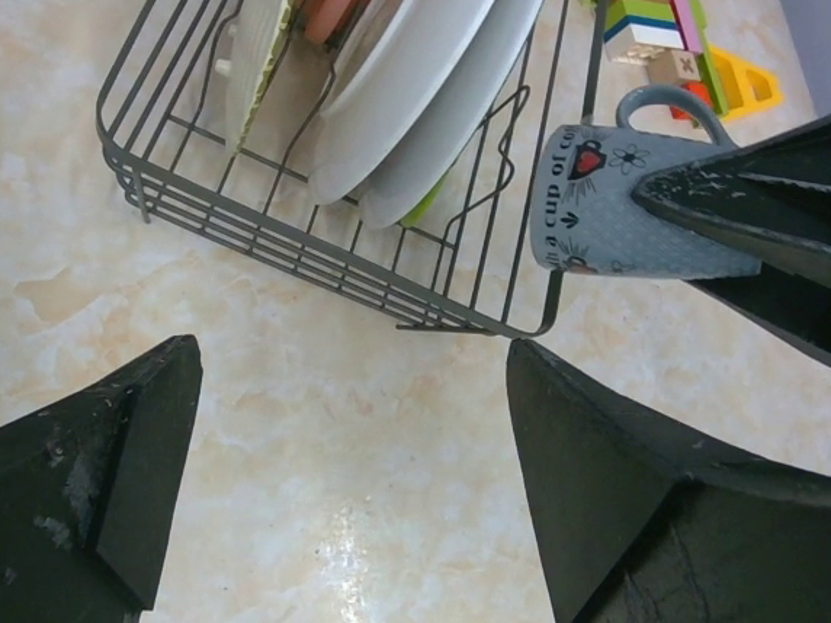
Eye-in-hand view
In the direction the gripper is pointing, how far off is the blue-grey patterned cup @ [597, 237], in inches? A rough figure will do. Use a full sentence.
The axial distance from the jaws to the blue-grey patterned cup @ [597, 237] is 4 in.
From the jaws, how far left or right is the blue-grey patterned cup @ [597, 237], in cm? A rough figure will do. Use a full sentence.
The side-to-side move that centers the gripper on the blue-grey patterned cup @ [597, 237] is 10 cm to the right.
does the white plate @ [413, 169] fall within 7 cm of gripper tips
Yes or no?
No.
